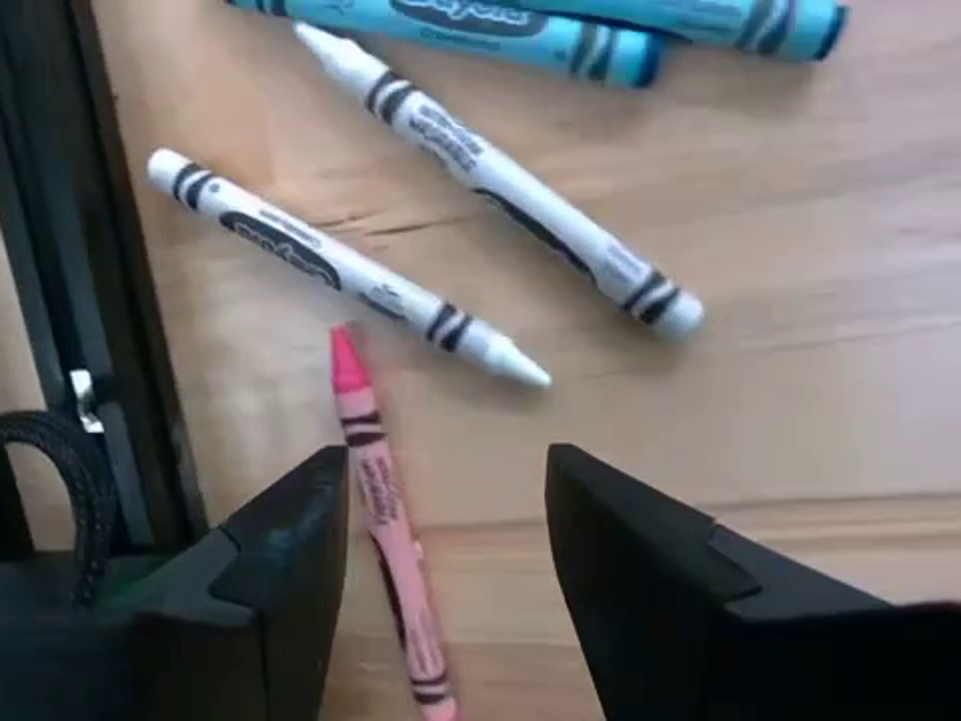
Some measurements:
the blue crayon at (591, 51) vertical misalignment, end effector frame = up 6.8 cm
the blue crayon at (591, 51) distance along gripper axis = 2.6 cm
TCP advance needed to reach the pink crayon at (355, 397) = 3.0 cm
left or right from the jaws to the white crayon at (319, 257) = left
